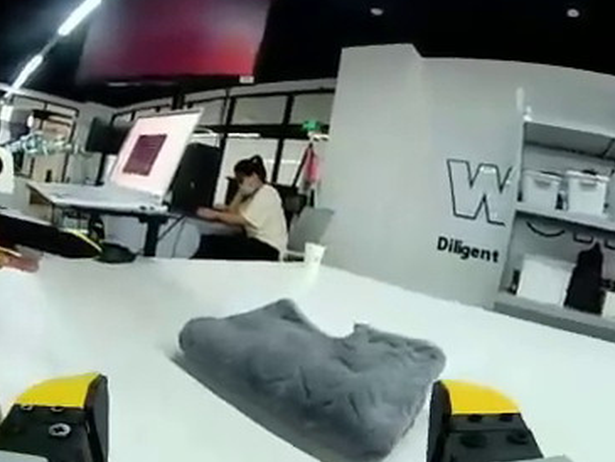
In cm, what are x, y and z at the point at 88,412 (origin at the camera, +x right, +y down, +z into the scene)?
(-5.6, 5.0, 7.3)

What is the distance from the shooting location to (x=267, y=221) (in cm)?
234.1

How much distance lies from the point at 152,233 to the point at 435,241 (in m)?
2.347

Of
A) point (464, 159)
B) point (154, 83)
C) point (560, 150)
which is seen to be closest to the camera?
point (154, 83)

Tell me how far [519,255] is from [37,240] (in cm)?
270.1

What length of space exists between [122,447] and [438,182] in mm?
2860

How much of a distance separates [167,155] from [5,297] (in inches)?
19.65

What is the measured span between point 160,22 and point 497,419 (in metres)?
0.942

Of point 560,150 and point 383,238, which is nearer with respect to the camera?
point 560,150

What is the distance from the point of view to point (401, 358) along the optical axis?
1.057ft

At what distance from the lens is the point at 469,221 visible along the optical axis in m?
2.602

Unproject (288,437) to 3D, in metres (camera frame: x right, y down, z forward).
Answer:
(-0.010, 0.170, 0.259)

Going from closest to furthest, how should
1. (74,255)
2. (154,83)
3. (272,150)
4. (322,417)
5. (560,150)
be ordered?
1. (322,417)
2. (74,255)
3. (154,83)
4. (560,150)
5. (272,150)

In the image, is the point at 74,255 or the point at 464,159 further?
the point at 464,159

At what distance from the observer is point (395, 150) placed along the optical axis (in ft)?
9.450

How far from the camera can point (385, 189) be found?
114.82 inches

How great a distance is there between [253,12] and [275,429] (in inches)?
29.45

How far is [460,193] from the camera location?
2.641 meters

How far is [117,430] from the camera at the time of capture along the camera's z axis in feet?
0.662

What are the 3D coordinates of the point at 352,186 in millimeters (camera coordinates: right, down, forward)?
(396, -380, 3045)

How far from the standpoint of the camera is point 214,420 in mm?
257

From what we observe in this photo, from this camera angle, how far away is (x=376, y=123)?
9.680ft
